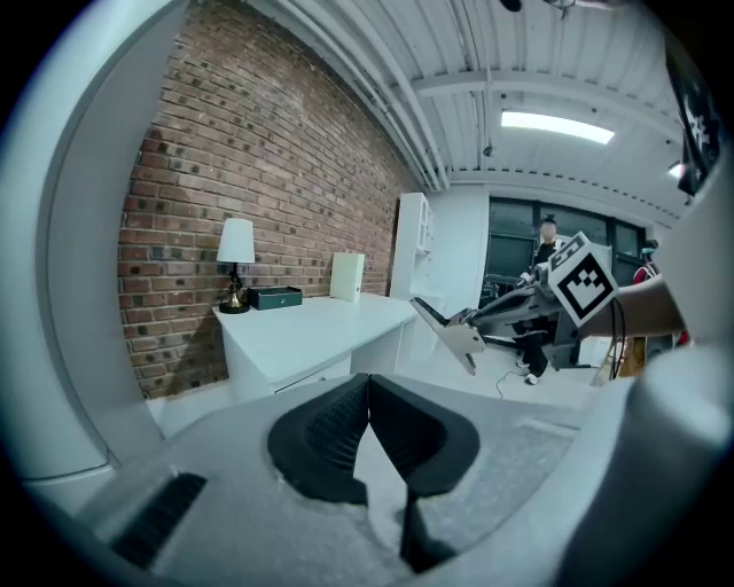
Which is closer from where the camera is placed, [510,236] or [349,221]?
[349,221]

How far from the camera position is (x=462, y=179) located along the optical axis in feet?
8.28

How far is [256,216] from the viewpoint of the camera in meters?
0.73

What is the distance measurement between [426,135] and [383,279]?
1.74 metres

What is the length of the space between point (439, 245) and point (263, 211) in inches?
112.63

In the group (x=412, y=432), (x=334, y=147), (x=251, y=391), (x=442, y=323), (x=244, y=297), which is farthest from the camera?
(x=334, y=147)

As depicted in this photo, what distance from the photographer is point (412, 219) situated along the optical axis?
191.3cm

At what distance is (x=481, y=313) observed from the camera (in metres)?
0.23

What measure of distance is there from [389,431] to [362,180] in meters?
1.68

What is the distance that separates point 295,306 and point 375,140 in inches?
69.51

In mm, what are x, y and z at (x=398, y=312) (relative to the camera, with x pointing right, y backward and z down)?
(189, -1036, 133)

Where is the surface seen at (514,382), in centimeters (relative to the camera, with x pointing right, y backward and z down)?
(149.7, -132.6, 93.8)

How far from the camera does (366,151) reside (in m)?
1.35

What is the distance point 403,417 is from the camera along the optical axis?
0.241 ft

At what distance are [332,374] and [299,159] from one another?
1.14 metres

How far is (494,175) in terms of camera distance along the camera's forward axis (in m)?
2.25

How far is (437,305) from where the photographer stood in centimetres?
171.2

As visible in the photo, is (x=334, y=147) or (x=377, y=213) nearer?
(x=334, y=147)

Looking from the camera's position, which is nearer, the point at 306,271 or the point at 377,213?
the point at 306,271

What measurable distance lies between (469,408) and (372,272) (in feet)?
5.68

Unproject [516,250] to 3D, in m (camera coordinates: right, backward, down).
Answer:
(2.592, -2.422, -0.699)

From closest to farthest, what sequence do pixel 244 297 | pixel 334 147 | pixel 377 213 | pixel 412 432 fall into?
1. pixel 412 432
2. pixel 244 297
3. pixel 334 147
4. pixel 377 213

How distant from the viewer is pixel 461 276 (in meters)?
2.79
